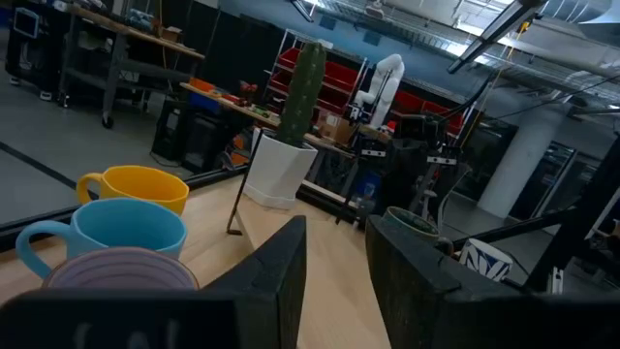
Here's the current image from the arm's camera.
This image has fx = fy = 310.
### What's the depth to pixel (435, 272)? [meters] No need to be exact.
About 0.07 meters

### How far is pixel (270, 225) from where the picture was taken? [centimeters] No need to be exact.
About 51 centimeters

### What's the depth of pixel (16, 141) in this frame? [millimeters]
About 2423 millimeters

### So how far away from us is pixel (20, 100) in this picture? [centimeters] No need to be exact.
About 321 centimeters

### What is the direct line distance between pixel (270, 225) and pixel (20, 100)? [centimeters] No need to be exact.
About 409 centimeters

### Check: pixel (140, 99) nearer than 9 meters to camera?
Yes

